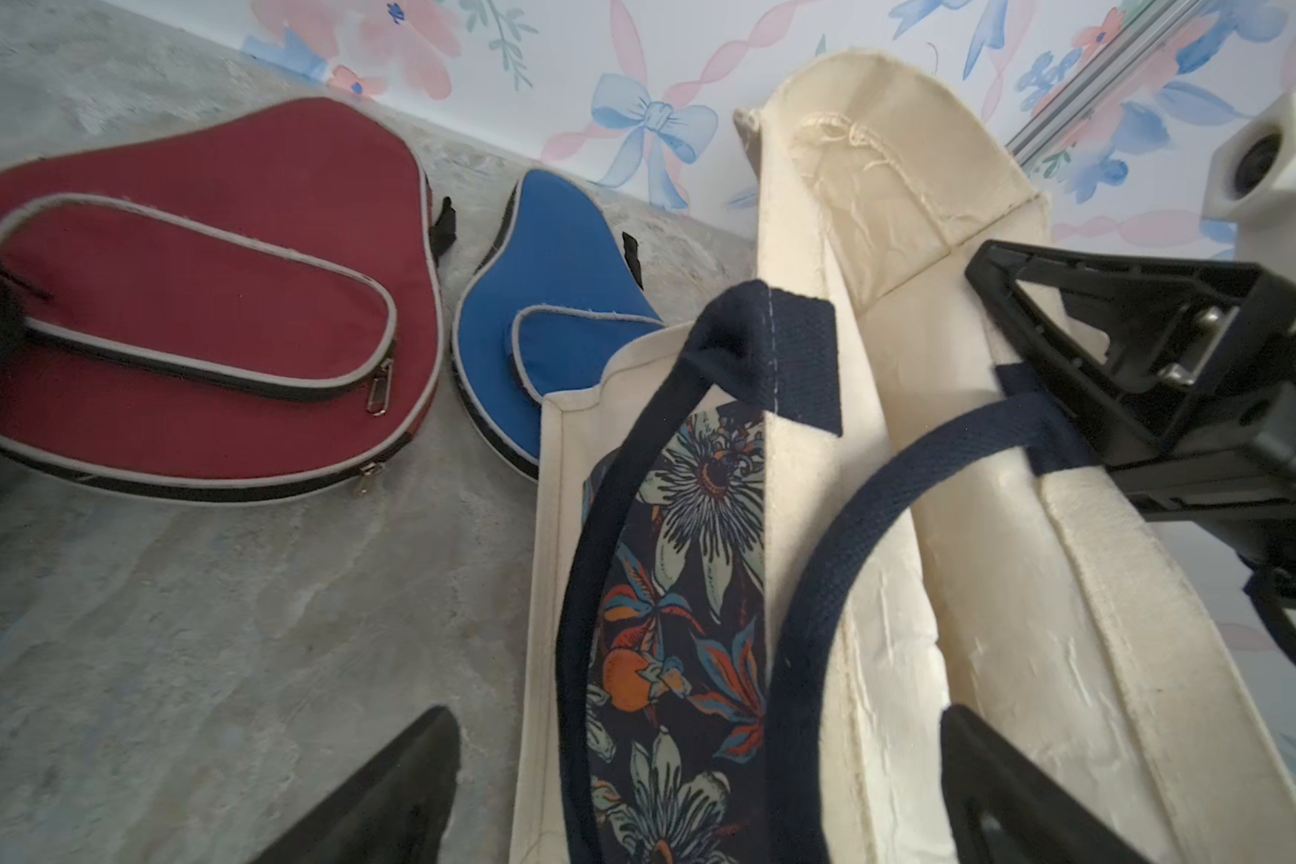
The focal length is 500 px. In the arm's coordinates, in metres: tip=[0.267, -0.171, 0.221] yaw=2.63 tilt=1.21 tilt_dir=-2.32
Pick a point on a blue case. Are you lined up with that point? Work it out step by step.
Blue case: pixel (554, 297)
Where the gripper would land if lowered straight down: (464, 805)
Offset right in the picture: about -0.027 m (measured in the arm's xy plane; from this camera angle, the point appears right of the landing spot)
Offset up in the picture: about 0.289 m
Picture right, in the arm's axes = (cos(yaw), sin(yaw)) = (cos(2.63), sin(2.63)) = (-0.872, 0.490)
Picture up, in the arm's axes = (-sin(yaw), cos(yaw)) = (-0.490, -0.872)
Move = offset right * picture right + offset up * picture up = -0.027 * (-0.872, 0.490) + 0.289 * (-0.490, -0.872) = (-0.118, -0.265) m
Target = tip + move = (0.267, -0.171) + (-0.118, -0.265) = (0.149, -0.436) m
Length of the move = sqrt((-0.118)^2 + (-0.265)^2) = 0.290 m
Lined up (within 0.02 m)? 0.290 >= 0.02, so no
